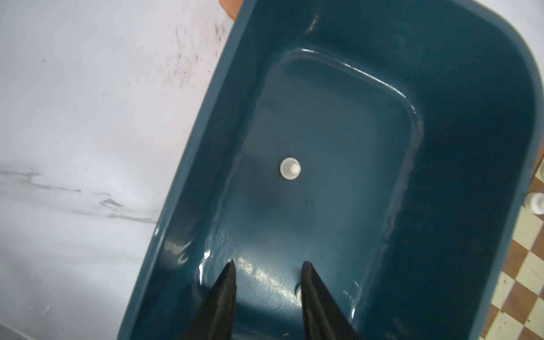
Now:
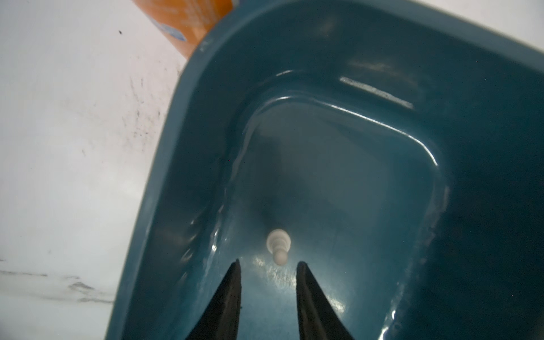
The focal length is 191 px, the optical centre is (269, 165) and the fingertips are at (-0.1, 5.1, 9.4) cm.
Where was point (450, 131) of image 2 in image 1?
[422, 80]
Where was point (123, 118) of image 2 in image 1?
[166, 59]
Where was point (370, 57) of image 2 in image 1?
[365, 11]
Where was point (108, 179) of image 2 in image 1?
[148, 109]
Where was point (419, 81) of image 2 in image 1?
[400, 29]
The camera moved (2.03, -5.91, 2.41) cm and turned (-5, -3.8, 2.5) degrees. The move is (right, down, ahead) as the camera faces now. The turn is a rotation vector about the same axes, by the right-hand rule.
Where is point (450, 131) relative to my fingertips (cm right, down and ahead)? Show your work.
Match in image 1: (422, 80)
Lens distortion: small
With the camera's turn undone = (422, 80) rotated by (5, 3.8, -2.5) degrees = (447, 45)
Parallax in y = 45 - 131 = -86 px
Pixels from centre = 45 - 165 = -120 px
Depth = (focal length * move down - pixels from centre * move ahead) / parallax = (191 * (-5.91) - (-120) * 2.41) / (-86) = (-1128.81 - (-289.2)) / (-86) = -839.61 / (-86) = 9.8 cm
Right of the camera = (x - centre x) * depth / focal length = (450 - 269) * 9.8 / 191 = 9.3 cm
Down from the camera = (y - centre y) * depth / focal length = (131 - 165) * 9.8 / 191 = -1.7 cm
From the fingertips = (right, down, depth) - fingertips = (9.3, -1.7, 9.8) - (-0.1, 5.1, 9.4) = (9.4, -6.8, 0.4) cm
If I closed now, would that point be between the fingertips? no
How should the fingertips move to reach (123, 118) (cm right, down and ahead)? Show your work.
Match in image 1: (166, 59)
Lens distortion: small
With the camera's turn undone = (166, 59) rotated by (5, 3.8, -2.5) degrees = (172, 45)
Parallax in y = 45 - 118 = -73 px
Pixels from centre = 45 - 165 = -120 px
Depth = (focal length * move down - pixels from centre * move ahead) / parallax = (191 * (-5.91) - (-120) * 2.41) / (-73) = (-1128.81 - (-289.2)) / (-73) = -839.61 / (-73) = 11.5 cm
Right of the camera: about -8.8 cm
Down from the camera: about -2.6 cm
From the fingertips = (right, down, depth) - fingertips = (-8.8, -2.6, 11.5) - (-0.1, 5.1, 9.4) = (-8.7, -7.7, 2.1) cm
If I closed now, would that point be between the fingertips? no
